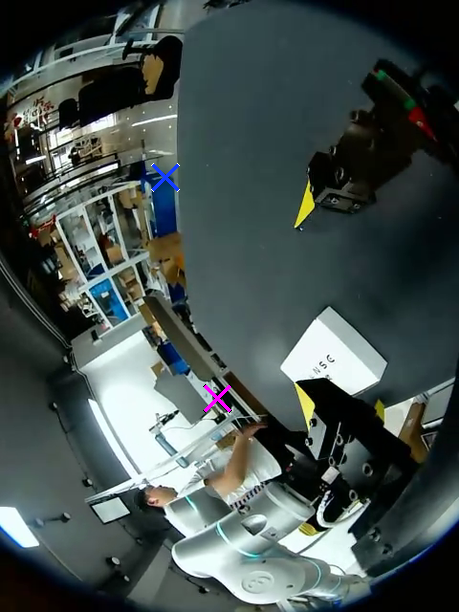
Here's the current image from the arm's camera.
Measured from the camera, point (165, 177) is 183 centimetres away.
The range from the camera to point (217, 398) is 142 centimetres.
